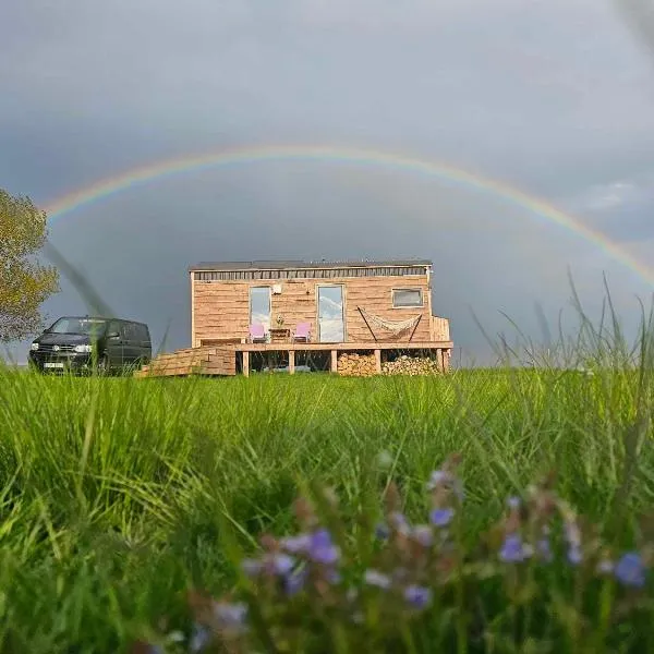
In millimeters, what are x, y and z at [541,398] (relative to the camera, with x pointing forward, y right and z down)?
(3807, 1083, 361)

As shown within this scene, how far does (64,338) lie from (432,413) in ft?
48.4

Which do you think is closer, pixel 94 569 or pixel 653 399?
pixel 94 569

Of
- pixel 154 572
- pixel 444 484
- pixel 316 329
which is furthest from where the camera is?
pixel 316 329

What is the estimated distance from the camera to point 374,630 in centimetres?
100

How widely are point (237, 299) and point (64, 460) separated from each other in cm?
2212

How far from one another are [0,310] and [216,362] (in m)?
18.3

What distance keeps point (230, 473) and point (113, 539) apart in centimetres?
67

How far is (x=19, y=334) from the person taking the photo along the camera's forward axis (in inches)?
1280

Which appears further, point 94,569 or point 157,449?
point 157,449

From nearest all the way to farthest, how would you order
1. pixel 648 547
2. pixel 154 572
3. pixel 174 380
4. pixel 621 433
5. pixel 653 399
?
pixel 648 547, pixel 154 572, pixel 621 433, pixel 653 399, pixel 174 380

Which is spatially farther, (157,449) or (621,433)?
(157,449)

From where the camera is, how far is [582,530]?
3.10ft

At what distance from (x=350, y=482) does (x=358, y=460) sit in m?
0.08

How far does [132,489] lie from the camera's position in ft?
9.36

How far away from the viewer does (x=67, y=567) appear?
2.08m

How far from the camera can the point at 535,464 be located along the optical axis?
2402 mm

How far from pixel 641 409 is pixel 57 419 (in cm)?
219

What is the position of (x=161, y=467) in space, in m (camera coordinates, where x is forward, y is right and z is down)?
(3.12, -0.68, 0.58)

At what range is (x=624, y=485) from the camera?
4.61 ft

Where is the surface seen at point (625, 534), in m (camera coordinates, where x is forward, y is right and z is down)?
(1.60, 0.64, 0.44)

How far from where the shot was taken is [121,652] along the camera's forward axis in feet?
4.75

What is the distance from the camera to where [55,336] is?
17.3 m
